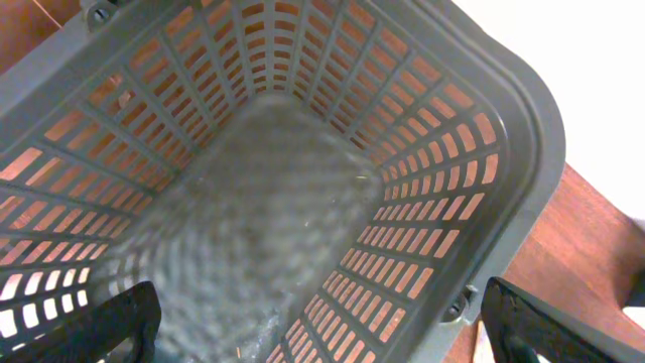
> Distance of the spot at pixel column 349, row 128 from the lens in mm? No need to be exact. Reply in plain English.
It's 428 millimeters away.
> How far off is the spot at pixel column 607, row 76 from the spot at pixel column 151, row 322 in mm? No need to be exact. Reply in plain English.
Approximately 564 millimeters.
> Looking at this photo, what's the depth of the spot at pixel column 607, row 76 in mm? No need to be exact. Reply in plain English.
It's 424 millimeters away.
